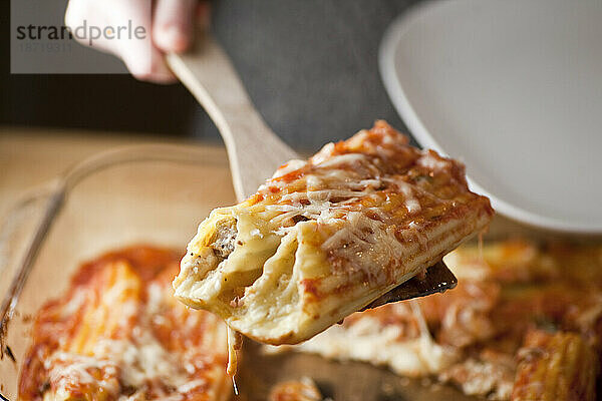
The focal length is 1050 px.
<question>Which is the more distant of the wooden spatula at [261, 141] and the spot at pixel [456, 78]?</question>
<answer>The spot at pixel [456, 78]</answer>
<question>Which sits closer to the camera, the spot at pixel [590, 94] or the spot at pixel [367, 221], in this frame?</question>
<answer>The spot at pixel [367, 221]</answer>
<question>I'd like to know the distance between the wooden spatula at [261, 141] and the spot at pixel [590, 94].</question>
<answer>0.197 m</answer>
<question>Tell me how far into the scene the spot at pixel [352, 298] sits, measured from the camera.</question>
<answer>0.358 m</answer>
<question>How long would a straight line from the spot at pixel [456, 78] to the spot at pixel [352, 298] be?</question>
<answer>0.232 m</answer>
